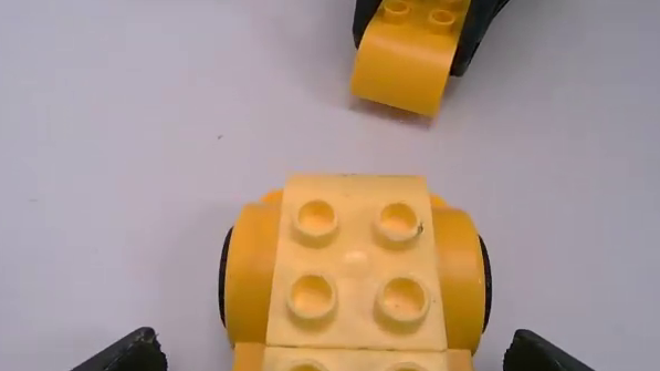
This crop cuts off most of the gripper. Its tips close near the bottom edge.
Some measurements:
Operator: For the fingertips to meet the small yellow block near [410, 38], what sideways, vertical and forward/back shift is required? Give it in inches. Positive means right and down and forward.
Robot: (1.1, -2.2, 3.4)
